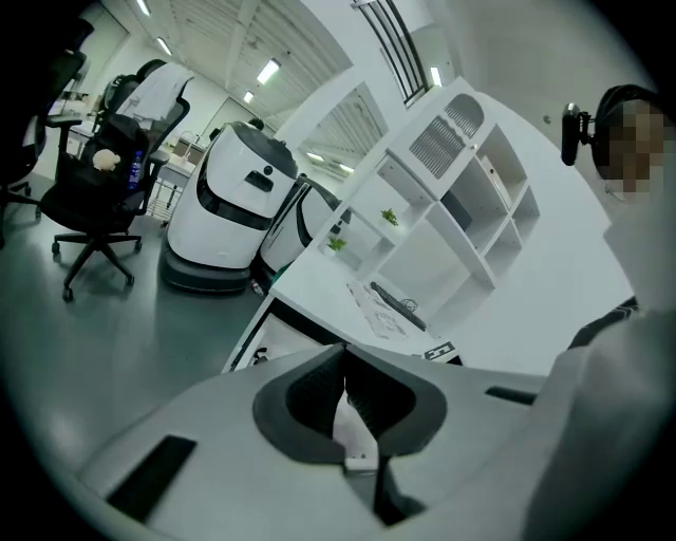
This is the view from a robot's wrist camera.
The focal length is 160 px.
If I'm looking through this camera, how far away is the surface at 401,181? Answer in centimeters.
63.0
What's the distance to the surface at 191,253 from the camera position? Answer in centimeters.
71.7
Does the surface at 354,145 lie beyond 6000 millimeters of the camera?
No
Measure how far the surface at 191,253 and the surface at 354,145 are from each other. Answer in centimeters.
400.4
